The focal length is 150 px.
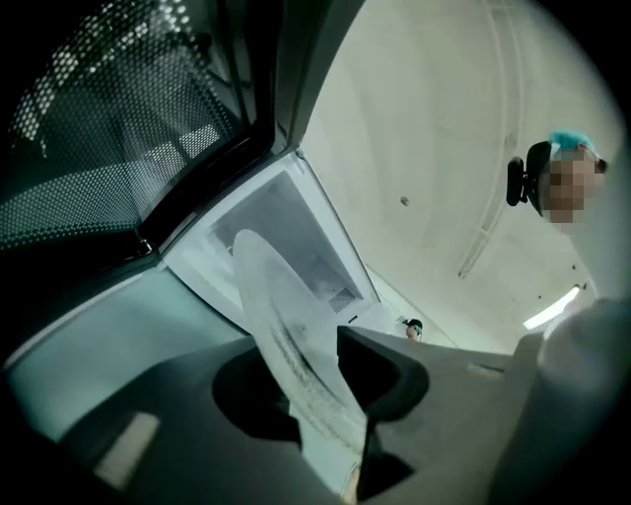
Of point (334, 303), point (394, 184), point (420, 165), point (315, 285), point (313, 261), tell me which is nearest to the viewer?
point (334, 303)

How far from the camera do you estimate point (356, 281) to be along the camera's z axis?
0.269 m

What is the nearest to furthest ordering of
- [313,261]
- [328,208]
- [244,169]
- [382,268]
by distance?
1. [244,169]
2. [328,208]
3. [313,261]
4. [382,268]

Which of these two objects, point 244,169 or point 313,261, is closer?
point 244,169

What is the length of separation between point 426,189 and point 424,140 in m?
0.907

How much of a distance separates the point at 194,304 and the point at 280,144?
235 millimetres

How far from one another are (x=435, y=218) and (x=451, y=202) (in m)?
0.536

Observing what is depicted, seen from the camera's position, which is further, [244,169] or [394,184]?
[394,184]

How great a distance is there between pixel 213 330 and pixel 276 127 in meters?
0.254

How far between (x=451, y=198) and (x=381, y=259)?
2052 millimetres

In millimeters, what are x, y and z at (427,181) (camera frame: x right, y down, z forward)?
(1981, -1283, 2178)

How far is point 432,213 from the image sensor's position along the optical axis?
2511mm

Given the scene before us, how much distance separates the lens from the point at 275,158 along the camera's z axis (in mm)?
143

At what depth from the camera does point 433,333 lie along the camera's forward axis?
2.500m

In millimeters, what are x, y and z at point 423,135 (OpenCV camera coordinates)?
(1642, -1821, 1655)

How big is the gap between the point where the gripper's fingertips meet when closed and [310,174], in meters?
0.174

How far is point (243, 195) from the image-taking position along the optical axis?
166 millimetres

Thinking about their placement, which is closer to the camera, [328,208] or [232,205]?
[232,205]

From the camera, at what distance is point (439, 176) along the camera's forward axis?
1.911 meters

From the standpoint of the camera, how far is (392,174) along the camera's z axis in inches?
106.95

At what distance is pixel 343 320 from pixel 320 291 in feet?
0.343

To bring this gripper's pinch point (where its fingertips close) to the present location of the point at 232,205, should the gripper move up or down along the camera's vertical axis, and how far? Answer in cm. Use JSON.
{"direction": "up", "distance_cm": 11.2}

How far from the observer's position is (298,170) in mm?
176

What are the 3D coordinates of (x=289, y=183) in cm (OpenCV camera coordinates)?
(-3.7, -9.3, 18.8)

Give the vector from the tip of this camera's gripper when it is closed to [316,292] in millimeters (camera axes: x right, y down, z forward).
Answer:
(-8, 50, 276)

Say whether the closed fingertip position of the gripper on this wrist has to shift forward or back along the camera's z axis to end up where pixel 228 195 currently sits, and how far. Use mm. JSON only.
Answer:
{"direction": "forward", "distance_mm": 42}

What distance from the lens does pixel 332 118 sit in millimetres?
2728
